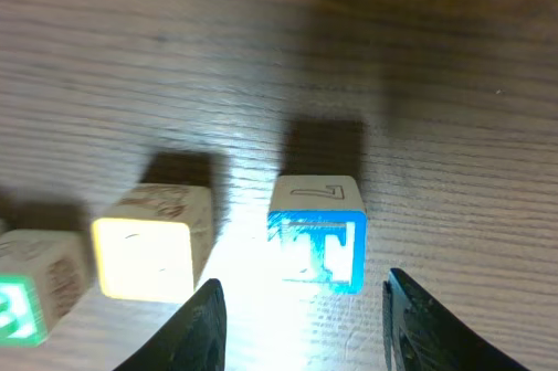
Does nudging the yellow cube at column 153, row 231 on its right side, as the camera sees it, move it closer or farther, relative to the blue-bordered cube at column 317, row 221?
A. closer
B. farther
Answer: B
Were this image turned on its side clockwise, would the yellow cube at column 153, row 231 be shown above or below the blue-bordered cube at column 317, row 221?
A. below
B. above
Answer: B
